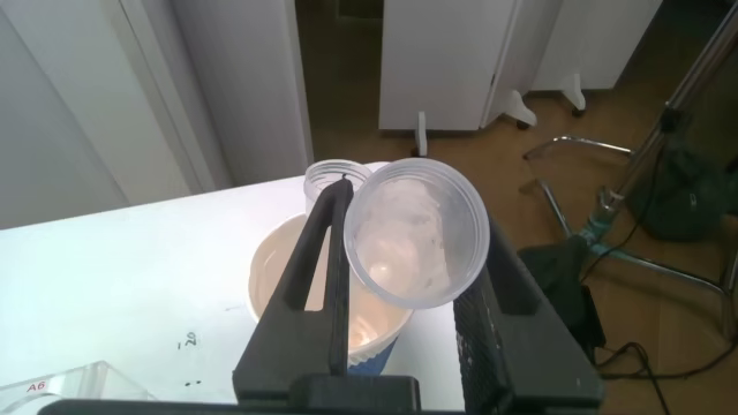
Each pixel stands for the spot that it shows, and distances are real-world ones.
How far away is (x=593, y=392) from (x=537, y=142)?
152.3 cm

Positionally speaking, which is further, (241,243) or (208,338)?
(241,243)

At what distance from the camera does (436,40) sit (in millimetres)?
1165

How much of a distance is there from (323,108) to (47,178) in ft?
3.189

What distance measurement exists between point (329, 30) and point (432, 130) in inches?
40.31

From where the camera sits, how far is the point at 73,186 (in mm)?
1063

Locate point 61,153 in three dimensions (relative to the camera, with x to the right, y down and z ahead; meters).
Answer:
(-0.810, -0.153, 0.984)

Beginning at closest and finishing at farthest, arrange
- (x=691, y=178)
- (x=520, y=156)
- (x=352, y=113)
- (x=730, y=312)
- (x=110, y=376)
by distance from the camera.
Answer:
(x=110, y=376), (x=730, y=312), (x=691, y=178), (x=520, y=156), (x=352, y=113)

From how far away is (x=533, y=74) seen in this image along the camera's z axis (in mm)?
1513

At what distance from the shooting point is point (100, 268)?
266 millimetres

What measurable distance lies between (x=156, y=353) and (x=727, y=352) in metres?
1.247

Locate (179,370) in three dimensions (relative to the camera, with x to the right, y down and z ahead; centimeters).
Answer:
(-11.1, 9.5, 22.1)

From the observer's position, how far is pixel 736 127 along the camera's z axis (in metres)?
1.302

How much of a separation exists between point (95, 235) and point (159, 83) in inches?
19.59

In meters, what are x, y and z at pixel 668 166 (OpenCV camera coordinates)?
(0.871, -0.129, 1.066)

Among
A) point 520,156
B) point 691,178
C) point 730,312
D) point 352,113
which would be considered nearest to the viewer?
point 730,312

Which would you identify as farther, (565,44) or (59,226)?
(565,44)

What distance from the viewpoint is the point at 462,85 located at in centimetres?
128.0

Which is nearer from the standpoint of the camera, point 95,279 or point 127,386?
point 127,386

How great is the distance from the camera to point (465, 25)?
3.711ft

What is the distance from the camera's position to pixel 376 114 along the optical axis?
1581 millimetres

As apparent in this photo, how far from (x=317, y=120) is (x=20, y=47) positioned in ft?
3.064

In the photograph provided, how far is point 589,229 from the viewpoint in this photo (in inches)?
34.41
